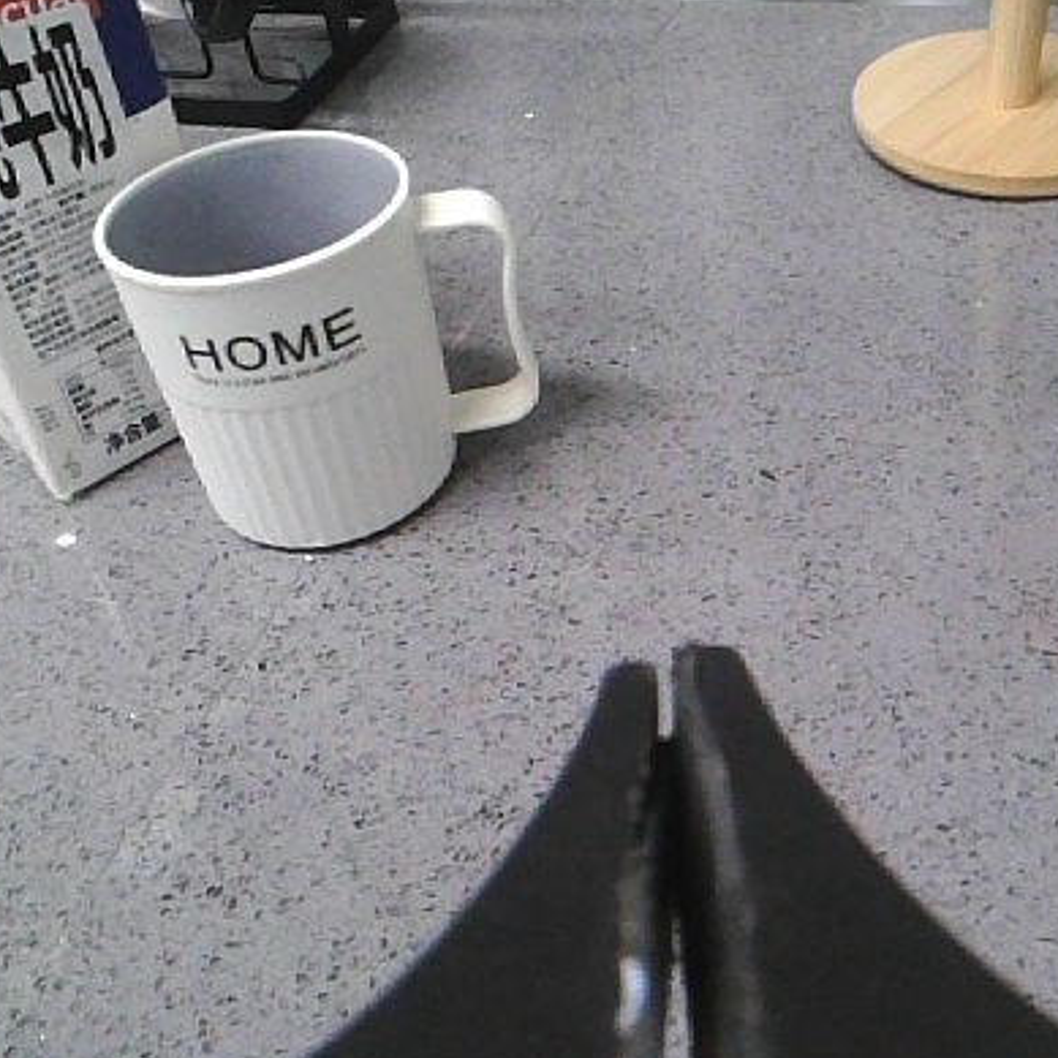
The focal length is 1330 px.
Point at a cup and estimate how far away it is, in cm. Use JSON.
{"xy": [227, 224], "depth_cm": 38.7}
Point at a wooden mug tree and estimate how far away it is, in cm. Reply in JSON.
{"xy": [1013, 110], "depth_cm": 54.0}
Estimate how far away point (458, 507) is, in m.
0.399
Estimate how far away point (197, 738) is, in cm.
33.7
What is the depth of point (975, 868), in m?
0.290
